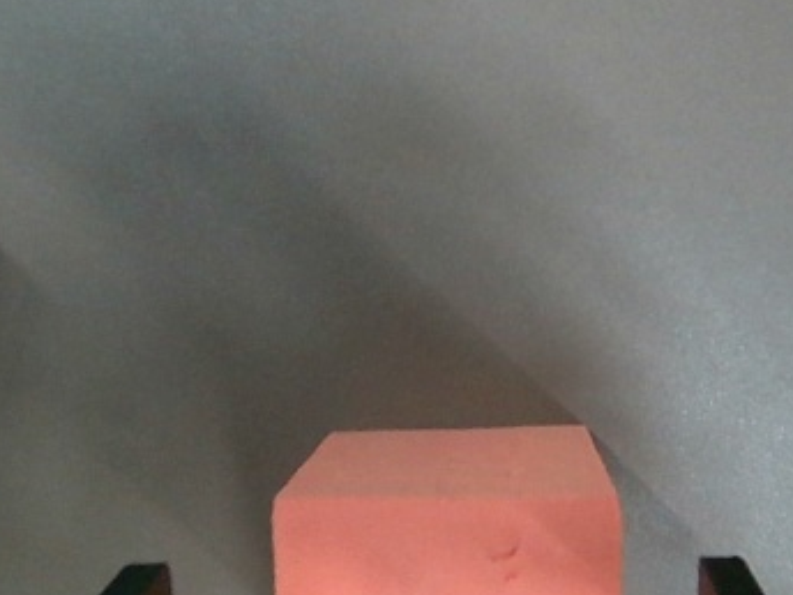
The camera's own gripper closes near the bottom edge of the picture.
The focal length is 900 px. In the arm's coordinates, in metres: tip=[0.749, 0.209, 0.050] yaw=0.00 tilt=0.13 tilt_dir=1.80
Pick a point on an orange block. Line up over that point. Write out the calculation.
Orange block: pixel (448, 559)
Going straight down, the gripper lands at: (437, 570)
Error right in the picture ≈ 0.002 m
Error up in the picture ≈ 0.004 m
Picture right, in the arm's axes = (cos(yaw), sin(yaw)) = (cos(0.00), sin(0.00)) = (1.000, 0.000)
Picture up, in the arm's axes = (-sin(yaw), cos(yaw)) = (0.000, 1.000)
Move = error right · picture right + error up · picture up = 0.002 · (1.000, 0.000) + 0.004 · (0.000, 1.000) = (0.002, 0.004) m
Goal = tip + move = (0.749, 0.209) + (0.002, 0.004) = (0.751, 0.213) m
Distance to move = √(0.002² + 0.004²) = 0.004 m
Lined up already (within 0.02 m)? 0.004 < 0.02, so yes
